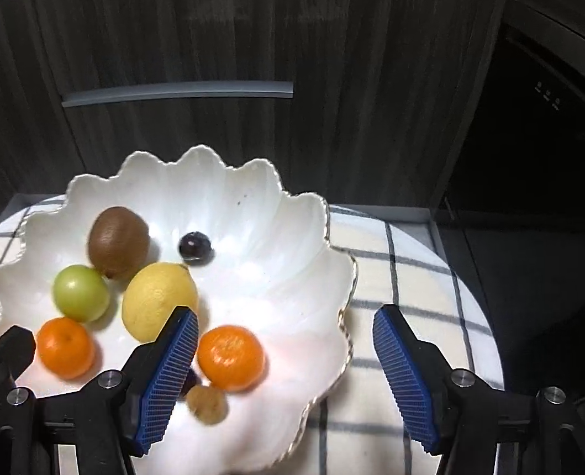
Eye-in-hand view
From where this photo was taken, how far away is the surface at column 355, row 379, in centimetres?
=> The surface at column 355, row 379 sits about 23.8 cm away.
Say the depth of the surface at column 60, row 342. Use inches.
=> About 7.7 in.
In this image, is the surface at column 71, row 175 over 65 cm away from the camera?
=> Yep.
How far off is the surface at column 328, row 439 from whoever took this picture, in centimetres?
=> Maybe 20.8 cm.
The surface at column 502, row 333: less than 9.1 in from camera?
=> Nope.
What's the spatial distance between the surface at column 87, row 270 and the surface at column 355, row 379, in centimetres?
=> 22.2 cm or so.
